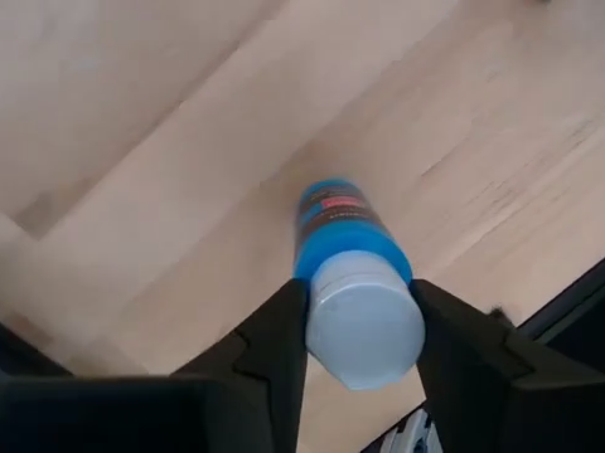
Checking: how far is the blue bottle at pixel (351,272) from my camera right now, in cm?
9.2 centimetres

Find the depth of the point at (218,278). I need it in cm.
19.3 centimetres

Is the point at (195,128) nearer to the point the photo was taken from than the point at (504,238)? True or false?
true

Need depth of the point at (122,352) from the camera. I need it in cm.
20.0 centimetres

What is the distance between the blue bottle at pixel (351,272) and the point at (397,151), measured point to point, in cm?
10.6 centimetres

